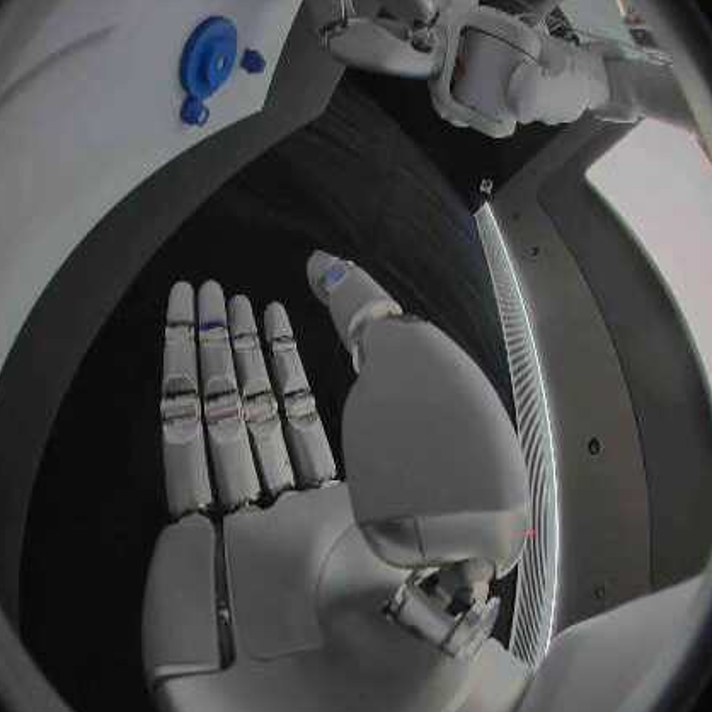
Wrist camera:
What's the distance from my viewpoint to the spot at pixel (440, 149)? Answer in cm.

216.1 cm

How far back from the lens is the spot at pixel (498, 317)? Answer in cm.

162.1 cm

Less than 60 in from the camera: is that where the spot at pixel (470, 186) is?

No

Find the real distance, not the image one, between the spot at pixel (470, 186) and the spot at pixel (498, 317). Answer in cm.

157.2 cm

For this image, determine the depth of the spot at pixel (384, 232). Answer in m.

1.055 m

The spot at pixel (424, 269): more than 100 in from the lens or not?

No

